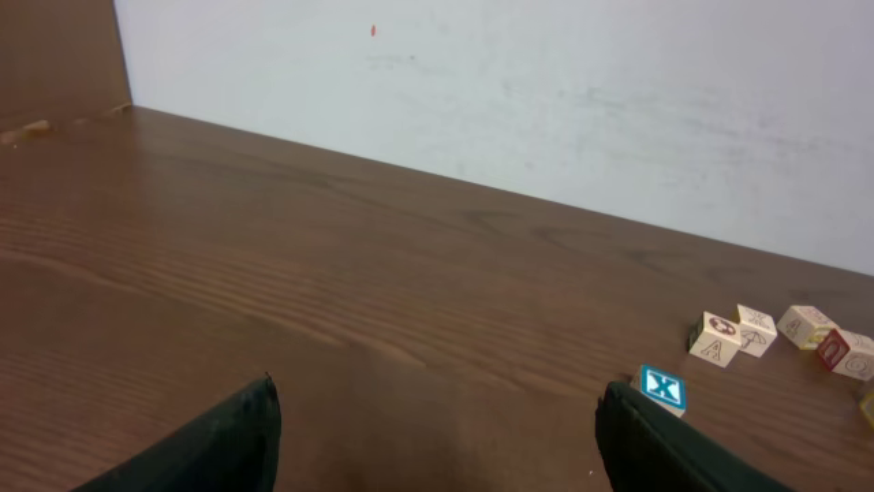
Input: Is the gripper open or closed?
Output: Open, with nothing held.
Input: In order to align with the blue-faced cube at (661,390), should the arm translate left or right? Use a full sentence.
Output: Relative to the gripper, the blue-faced cube at (661,390) is on the right.
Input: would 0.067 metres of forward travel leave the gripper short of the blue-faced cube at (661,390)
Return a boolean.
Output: True
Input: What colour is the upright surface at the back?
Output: It is white or very pale grey.
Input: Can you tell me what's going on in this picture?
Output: Two dark gripper fingers reach over a brown wood-grain surface with several small marked cubes on the right and a pale wall or panel behind.
